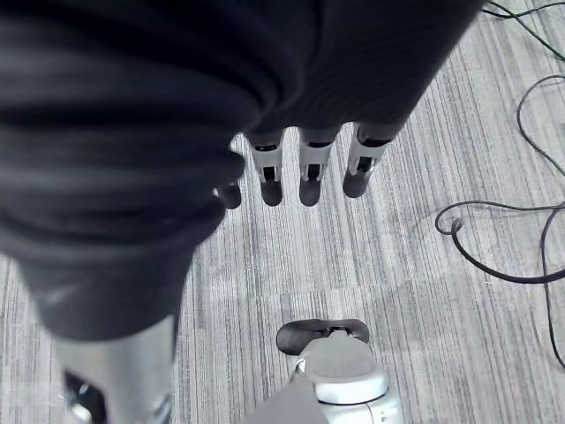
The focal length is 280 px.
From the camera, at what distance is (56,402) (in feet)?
2.04

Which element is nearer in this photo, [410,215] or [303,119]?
[303,119]

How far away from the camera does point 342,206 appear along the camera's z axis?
664 millimetres

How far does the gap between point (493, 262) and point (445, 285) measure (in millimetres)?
118

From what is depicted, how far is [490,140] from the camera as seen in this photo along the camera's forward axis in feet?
2.17

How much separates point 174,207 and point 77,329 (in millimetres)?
54

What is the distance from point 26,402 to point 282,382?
60.4 cm

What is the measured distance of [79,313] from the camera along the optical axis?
0.257ft

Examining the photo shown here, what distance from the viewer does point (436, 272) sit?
61.1cm

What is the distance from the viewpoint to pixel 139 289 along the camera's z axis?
81 mm

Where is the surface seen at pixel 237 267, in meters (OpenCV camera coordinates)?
(-0.074, 0.103, 0.655)

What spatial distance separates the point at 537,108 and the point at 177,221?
0.95 metres

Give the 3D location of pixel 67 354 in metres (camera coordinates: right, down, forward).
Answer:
(-0.078, 0.051, 0.107)

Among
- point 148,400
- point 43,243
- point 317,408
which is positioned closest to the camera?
point 43,243

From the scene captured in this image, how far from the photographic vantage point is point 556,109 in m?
0.66

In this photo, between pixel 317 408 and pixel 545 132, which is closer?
pixel 317 408

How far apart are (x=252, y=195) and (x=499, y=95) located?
66.3cm

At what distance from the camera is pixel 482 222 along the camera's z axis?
62.4 centimetres

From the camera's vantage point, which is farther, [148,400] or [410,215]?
[410,215]

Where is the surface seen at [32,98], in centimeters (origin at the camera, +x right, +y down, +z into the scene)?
(-5.0, -2.6, 5.8)

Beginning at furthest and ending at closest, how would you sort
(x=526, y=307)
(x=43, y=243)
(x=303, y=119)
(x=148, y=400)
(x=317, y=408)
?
(x=526, y=307) > (x=317, y=408) > (x=148, y=400) > (x=303, y=119) > (x=43, y=243)

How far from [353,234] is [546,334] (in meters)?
0.44

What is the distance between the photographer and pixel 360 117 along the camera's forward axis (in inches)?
4.41
